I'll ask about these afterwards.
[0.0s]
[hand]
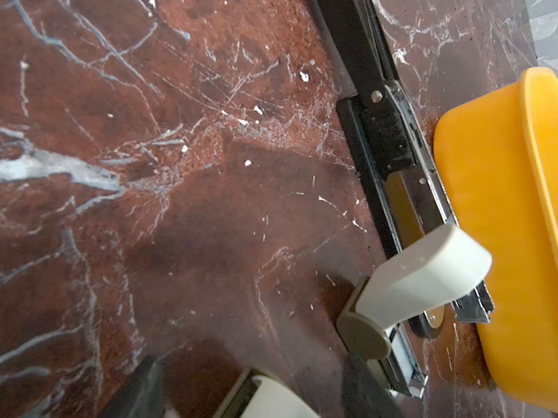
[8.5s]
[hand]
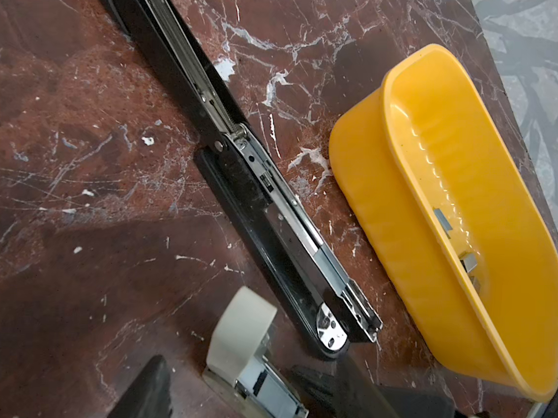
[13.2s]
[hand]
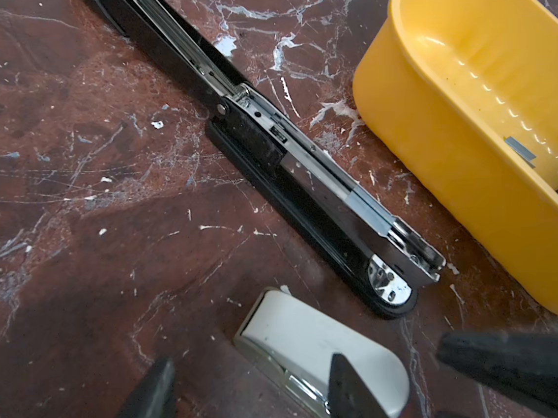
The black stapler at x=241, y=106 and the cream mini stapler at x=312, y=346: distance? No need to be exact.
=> approx 11 centimetres
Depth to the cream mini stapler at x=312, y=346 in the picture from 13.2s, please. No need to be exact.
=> 13 centimetres from the camera.
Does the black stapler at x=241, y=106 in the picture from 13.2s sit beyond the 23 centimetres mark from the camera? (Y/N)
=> N
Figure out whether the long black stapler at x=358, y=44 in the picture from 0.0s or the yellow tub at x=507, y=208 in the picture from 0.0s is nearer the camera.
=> The long black stapler is closer.
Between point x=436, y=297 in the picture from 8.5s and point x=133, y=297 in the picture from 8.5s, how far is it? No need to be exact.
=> 20 centimetres or so.
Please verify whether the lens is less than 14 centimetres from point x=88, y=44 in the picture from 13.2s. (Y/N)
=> N
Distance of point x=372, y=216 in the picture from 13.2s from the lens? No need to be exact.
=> It's 18 centimetres away.
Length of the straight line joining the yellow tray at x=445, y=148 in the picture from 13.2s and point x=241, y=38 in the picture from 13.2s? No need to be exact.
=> Straight line: 15 centimetres.
